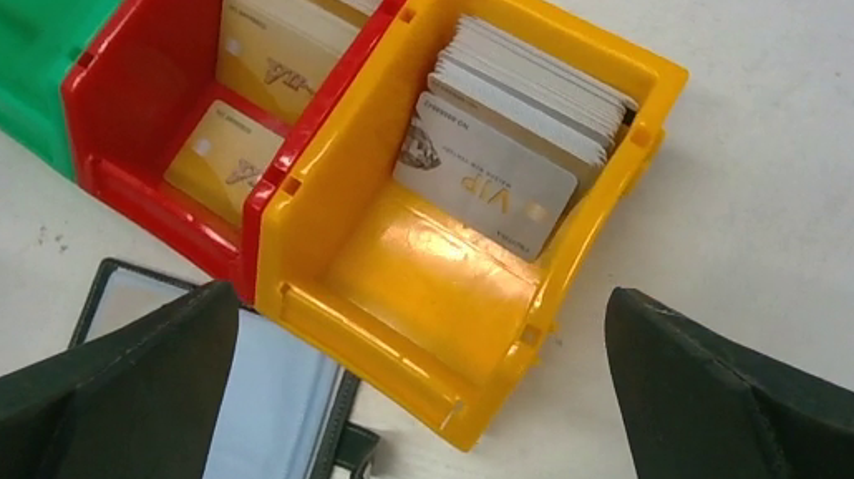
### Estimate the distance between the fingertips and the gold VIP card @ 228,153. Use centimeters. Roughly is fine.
Measured from the fingertips, the gold VIP card @ 228,153 is 24 cm away.

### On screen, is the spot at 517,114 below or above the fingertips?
The spot at 517,114 appears above the fingertips in the image.

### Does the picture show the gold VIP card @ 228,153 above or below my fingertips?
In the picture, the gold VIP card @ 228,153 is above the fingertips.

